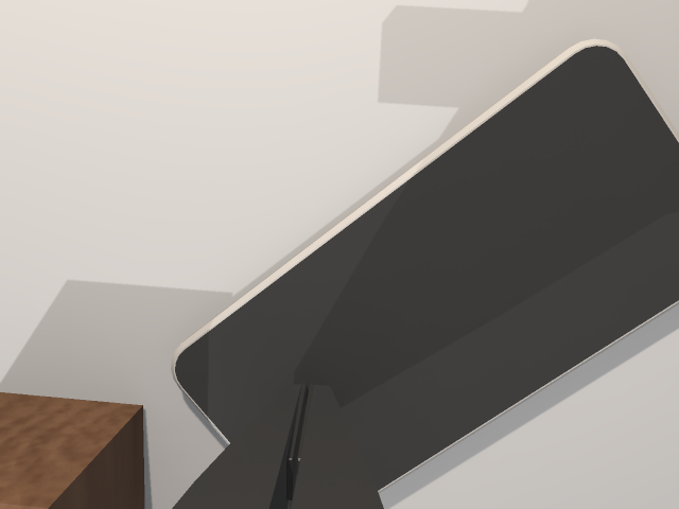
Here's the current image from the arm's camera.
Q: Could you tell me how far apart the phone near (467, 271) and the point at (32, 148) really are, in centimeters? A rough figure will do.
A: Close to 13 centimeters.
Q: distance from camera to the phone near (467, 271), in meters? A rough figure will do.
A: The phone near (467, 271) sits about 0.14 meters away.
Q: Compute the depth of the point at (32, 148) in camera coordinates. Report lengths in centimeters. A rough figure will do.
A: Depth: 15 centimeters.
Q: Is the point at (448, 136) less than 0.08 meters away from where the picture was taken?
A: no
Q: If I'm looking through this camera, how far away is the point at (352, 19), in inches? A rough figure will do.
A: Around 5 inches.
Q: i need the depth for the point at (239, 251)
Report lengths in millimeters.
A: Approximately 151 millimeters.
